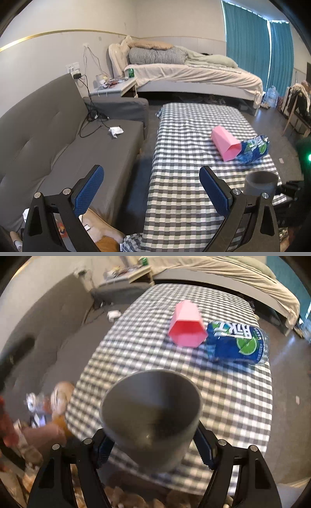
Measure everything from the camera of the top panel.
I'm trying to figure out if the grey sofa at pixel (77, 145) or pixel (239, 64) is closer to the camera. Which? The grey sofa at pixel (77, 145), I think.
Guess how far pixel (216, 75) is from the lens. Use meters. Depth: 1.202 m.
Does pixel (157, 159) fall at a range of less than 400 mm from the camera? Yes
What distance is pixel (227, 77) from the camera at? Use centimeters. About 117.0 cm.
